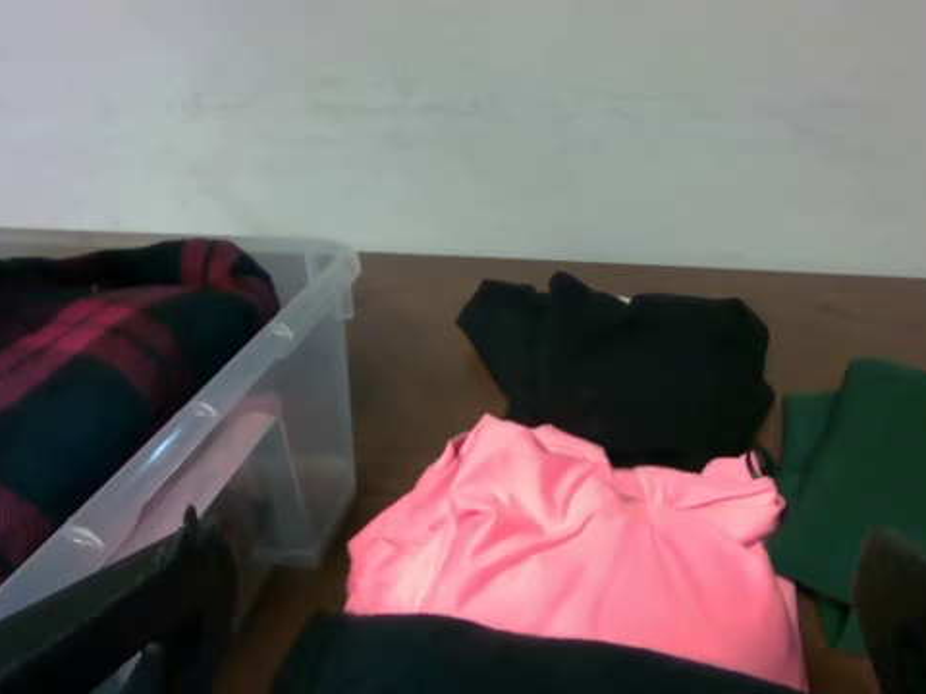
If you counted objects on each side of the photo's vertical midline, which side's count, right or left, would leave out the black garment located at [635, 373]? left
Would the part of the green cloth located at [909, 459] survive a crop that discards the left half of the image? yes
